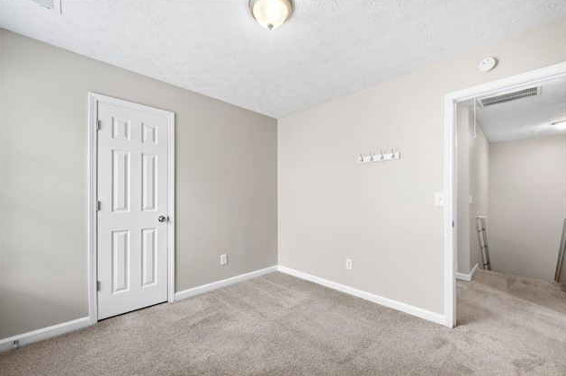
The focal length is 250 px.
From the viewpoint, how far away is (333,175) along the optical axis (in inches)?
130

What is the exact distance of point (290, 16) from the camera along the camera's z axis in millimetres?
1741

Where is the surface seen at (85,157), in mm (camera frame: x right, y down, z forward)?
(-1830, -281, 2267)

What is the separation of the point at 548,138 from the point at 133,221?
7.30 meters

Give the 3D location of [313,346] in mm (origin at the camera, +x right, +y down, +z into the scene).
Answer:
(247, 1284, 1993)

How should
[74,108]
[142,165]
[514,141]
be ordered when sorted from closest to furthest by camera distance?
[74,108]
[142,165]
[514,141]

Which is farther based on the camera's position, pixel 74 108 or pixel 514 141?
pixel 514 141

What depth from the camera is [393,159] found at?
2.72 meters

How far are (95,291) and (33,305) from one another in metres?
0.41

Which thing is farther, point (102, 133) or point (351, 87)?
point (351, 87)

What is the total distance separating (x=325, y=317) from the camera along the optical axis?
246 cm

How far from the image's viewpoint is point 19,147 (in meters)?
1.97

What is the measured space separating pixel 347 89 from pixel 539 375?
2940 mm

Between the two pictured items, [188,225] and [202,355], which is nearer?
[202,355]

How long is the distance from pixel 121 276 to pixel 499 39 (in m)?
4.02

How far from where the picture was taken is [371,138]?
9.59 feet

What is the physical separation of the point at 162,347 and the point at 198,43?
2518mm

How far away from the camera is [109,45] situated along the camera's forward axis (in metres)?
2.10

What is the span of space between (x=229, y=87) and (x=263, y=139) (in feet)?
3.58

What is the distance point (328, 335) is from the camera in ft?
7.03

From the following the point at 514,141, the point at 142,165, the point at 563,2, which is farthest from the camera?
the point at 514,141

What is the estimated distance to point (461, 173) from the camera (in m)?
3.69

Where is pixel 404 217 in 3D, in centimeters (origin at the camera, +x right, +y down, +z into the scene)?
(130, 31, 263)
